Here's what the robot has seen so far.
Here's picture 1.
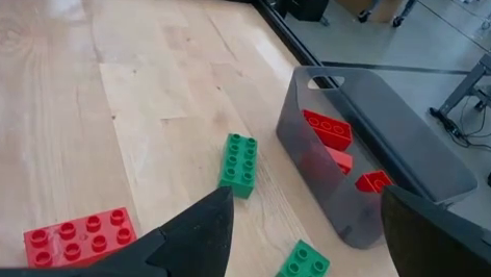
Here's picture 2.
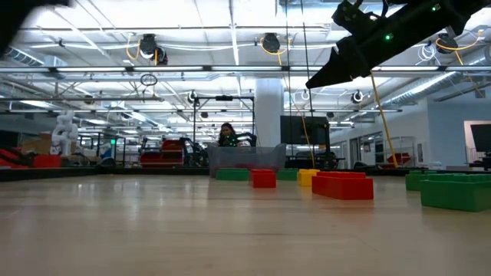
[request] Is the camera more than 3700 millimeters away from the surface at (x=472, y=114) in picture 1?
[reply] no
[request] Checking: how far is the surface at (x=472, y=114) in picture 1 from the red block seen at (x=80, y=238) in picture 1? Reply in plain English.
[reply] The straight-line distance between the surface at (x=472, y=114) in picture 1 and the red block seen at (x=80, y=238) in picture 1 is 3117 millimeters.
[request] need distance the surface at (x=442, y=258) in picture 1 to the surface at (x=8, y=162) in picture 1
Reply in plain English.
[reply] Straight-line distance, the surface at (x=442, y=258) in picture 1 to the surface at (x=8, y=162) in picture 1: 311 millimeters.
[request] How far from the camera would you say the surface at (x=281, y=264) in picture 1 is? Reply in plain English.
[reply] The surface at (x=281, y=264) in picture 1 is at a depth of 283 millimeters.
